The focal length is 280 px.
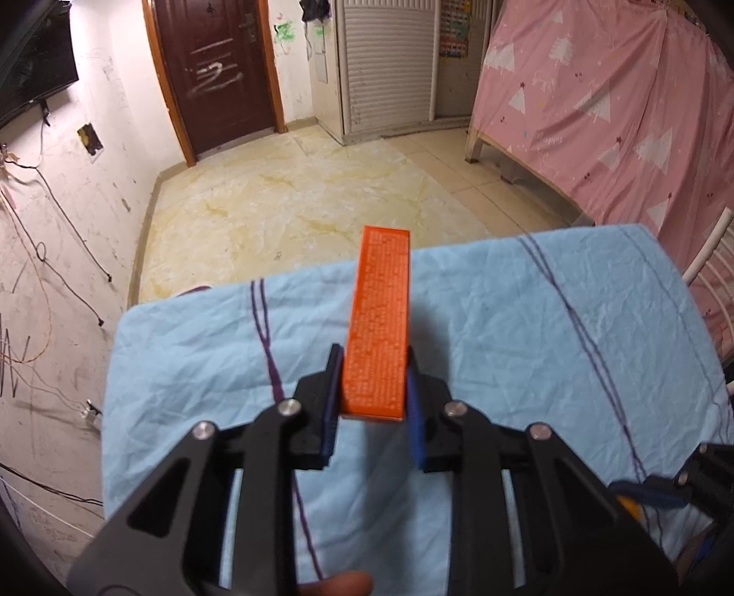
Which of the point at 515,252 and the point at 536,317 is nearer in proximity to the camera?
the point at 536,317

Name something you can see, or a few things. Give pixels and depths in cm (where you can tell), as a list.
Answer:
- tiled floor (298, 206): 143.4 cm
- pink curtain (619, 115)
- long orange box (379, 317): 11.3 cm

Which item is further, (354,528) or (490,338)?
(490,338)

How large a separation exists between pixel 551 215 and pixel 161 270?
2217mm

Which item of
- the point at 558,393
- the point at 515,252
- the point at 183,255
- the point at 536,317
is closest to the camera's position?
the point at 558,393

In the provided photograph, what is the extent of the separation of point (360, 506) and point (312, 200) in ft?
4.979

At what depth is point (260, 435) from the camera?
0.065 meters

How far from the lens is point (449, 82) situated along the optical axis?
1.756m

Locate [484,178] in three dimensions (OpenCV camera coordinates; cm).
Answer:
(72.3, -71.2, 160.0)

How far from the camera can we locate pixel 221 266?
1209 millimetres

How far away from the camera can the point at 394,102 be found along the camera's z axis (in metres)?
1.724

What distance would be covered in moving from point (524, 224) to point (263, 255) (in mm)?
1352

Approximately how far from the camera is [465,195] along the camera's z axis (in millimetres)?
1485

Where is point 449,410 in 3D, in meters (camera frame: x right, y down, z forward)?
(0.024, 0.036, 0.077)

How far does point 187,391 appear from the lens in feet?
0.434

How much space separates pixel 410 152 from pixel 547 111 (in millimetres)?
988

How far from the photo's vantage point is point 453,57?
5.162 ft

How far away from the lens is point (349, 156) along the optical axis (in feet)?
5.732
